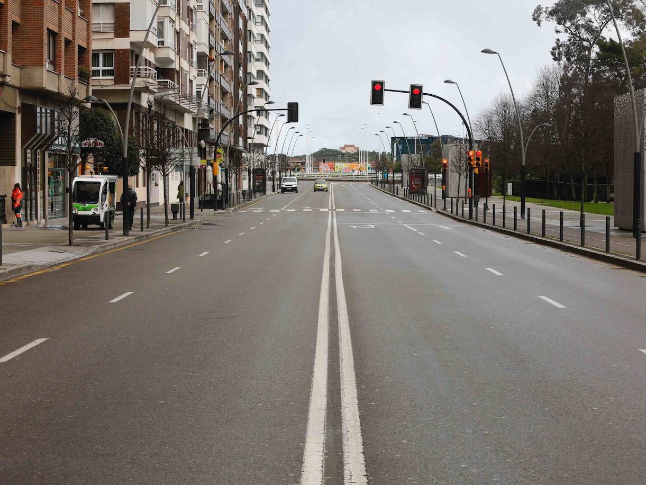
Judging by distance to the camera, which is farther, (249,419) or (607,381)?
(607,381)

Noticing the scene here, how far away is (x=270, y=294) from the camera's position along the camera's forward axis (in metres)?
13.8

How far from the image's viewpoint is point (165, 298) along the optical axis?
43.3 ft

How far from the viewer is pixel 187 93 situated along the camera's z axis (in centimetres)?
6595

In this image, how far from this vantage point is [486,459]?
519 cm

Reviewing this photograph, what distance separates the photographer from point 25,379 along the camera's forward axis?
24.6ft

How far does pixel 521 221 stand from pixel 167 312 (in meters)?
34.2

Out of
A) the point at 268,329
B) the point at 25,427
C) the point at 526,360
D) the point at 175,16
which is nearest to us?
the point at 25,427

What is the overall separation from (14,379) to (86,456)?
8.54 ft

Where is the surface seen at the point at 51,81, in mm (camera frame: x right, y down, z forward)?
(-11611, -6892, 36272)

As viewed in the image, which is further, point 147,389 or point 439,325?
point 439,325

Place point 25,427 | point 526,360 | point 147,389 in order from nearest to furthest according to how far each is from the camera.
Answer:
point 25,427
point 147,389
point 526,360

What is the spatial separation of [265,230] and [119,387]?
2741 cm

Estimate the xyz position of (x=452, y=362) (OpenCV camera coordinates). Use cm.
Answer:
(126, 117, 823)

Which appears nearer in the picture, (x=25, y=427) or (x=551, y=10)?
(x=25, y=427)

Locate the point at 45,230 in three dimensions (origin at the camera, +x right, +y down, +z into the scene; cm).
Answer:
(-1065, -48, 3251)

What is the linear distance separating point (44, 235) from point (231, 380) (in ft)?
76.2

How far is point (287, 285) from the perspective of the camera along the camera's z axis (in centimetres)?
1510

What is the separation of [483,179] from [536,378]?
73.9 meters

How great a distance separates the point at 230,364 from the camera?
814 centimetres

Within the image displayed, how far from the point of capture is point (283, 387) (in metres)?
7.12

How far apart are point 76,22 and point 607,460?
39.2 meters

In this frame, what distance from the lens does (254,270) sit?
17.9 metres
